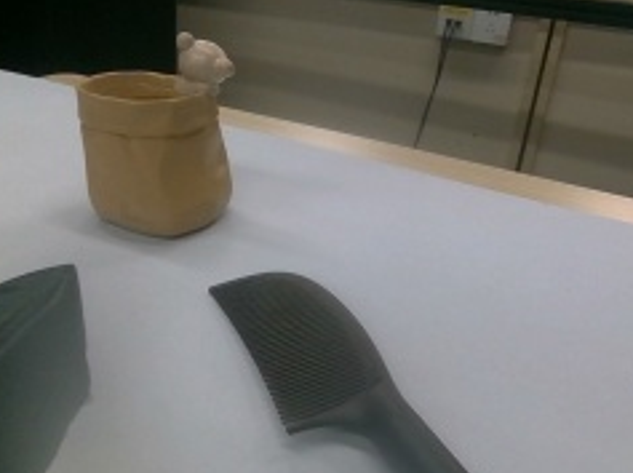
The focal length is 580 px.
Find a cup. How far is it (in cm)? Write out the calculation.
Pixel: (150, 156)
Edges: (87, 161), (222, 144)
Size in pixels = √((222 − 87)² + (161 − 144)²) = 136 px
Real size ≈ 7.5 cm
Distance from the camera = focal length × real size ÷ size in pixels = 580 × 7.5 ÷ 136 = 32.0 cm
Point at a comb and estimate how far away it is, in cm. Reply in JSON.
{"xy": [321, 354], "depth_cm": 23.9}
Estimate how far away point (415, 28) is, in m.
1.465
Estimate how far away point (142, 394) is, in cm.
22.4
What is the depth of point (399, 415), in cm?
20.4
